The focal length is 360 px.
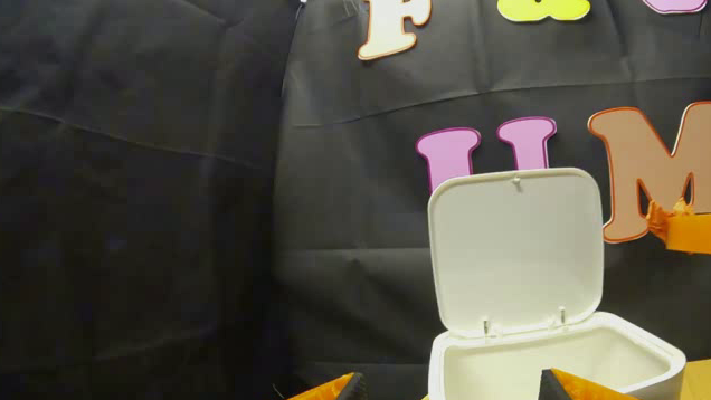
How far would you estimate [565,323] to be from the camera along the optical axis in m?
0.314

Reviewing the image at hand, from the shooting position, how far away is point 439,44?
777 mm

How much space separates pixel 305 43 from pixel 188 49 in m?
0.448

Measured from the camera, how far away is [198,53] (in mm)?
669

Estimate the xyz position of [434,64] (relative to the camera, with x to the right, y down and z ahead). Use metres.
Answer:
(0.173, -0.374, 0.781)

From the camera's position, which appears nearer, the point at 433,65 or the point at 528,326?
the point at 528,326

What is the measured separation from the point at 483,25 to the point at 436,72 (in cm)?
18.2

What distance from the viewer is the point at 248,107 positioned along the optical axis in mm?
842

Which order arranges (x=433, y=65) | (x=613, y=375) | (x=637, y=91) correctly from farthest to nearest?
(x=433, y=65)
(x=637, y=91)
(x=613, y=375)

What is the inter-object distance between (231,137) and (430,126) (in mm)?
465

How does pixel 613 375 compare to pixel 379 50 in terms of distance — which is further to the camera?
pixel 379 50

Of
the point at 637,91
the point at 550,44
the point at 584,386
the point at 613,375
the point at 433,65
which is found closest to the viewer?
the point at 584,386

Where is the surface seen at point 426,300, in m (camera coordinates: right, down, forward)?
(0.157, 0.265, 0.779)

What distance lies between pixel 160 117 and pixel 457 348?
65.6cm

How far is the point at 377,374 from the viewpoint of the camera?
84.9 centimetres

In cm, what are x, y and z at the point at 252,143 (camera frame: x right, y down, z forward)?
(-26.5, -15.7, 85.4)

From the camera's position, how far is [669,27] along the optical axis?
1.506ft

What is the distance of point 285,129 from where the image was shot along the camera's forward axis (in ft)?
3.150

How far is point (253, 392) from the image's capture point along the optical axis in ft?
2.364

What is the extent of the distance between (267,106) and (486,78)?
1.858ft

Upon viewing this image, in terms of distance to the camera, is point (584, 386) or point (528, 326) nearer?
point (584, 386)

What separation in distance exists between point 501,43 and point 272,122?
62.6 centimetres

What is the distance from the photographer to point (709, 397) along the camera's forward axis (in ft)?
0.854
